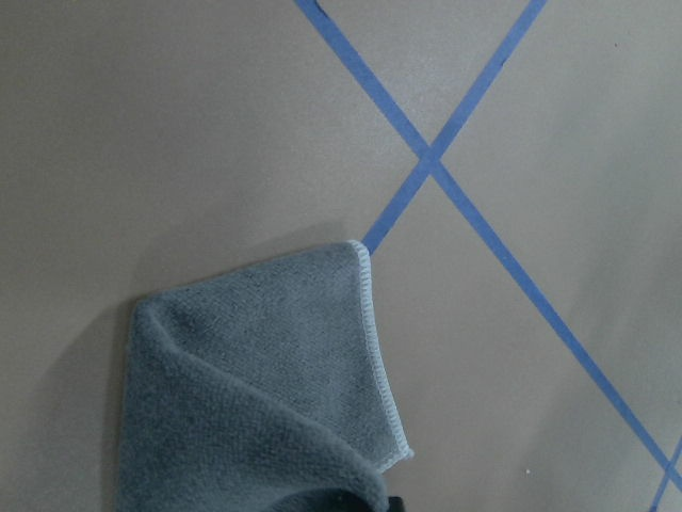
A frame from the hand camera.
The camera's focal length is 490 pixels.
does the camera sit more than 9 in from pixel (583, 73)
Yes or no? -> Yes
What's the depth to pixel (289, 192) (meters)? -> 0.234
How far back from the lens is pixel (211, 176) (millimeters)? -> 214
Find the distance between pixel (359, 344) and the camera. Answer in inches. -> 9.9
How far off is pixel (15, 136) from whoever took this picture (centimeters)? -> 17.8
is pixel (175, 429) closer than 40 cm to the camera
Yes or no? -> Yes
